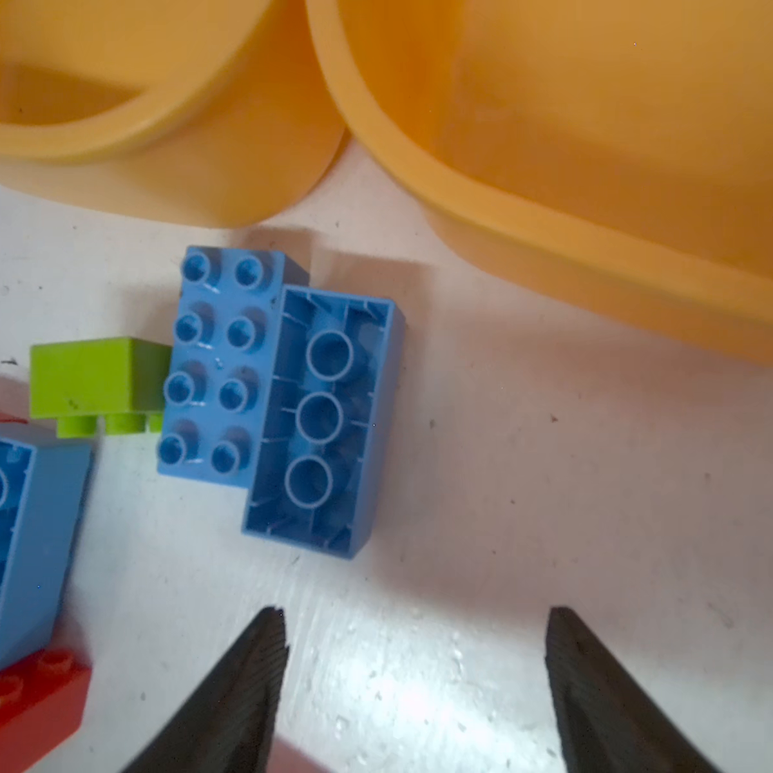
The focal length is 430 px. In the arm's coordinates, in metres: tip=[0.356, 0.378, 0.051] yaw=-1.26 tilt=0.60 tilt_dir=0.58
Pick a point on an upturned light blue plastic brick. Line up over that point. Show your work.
Upturned light blue plastic brick: pixel (320, 422)
Going straight down, the gripper lands at: (426, 577)
Offset right in the picture: about -0.026 m
Offset up in the picture: about 0.043 m
Picture right, in the arm's axes = (cos(yaw), sin(yaw)) = (cos(-1.26), sin(-1.26)) = (0.306, -0.952)
Picture up, in the arm's axes = (-sin(yaw), cos(yaw)) = (0.952, 0.306)
Move = offset right * picture right + offset up * picture up = -0.026 * (0.306, -0.952) + 0.043 * (0.952, 0.306) = (0.033, 0.038) m
Target = tip + move = (0.356, 0.378) + (0.033, 0.038) = (0.389, 0.416) m
Distance to move = sqrt(0.033^2 + 0.038^2) = 0.050 m
Lined up before moving (within 0.02 m)? 0.050 >= 0.02, so no
